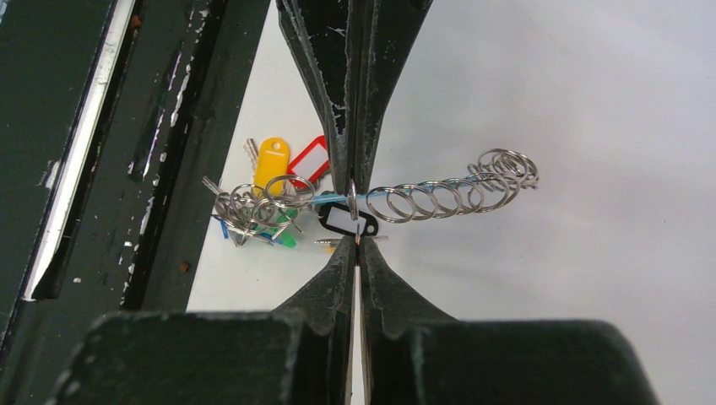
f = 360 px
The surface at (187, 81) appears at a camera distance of 0.264 m.
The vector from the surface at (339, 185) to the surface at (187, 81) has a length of 0.189 m.
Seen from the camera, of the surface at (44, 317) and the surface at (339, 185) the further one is the surface at (44, 317).
